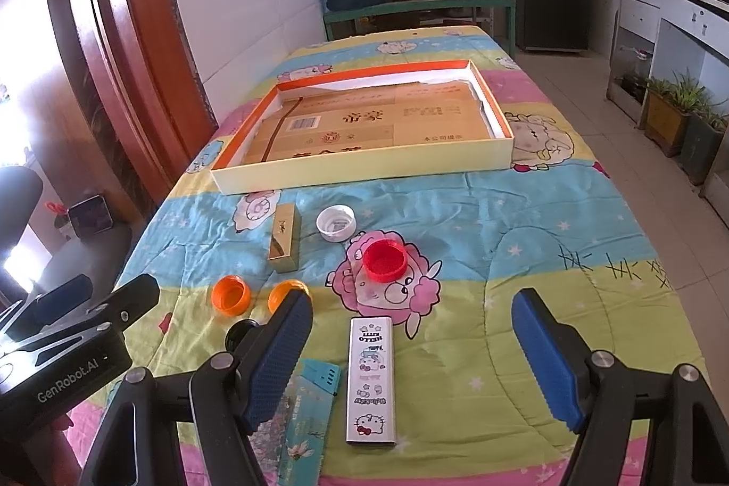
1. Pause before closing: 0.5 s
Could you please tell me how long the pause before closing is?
0.5 s
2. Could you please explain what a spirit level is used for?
A spirit level is used to check whether a surface is perfectly horizontal or vertical.
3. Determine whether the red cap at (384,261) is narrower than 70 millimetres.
yes
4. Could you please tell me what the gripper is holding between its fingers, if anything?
Nothing; it's open and empty.
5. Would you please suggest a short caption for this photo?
Robot gripper over a colourful tabletop
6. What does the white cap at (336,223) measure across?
approx. 32 millimetres
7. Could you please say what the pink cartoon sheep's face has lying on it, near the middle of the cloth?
A round red cap
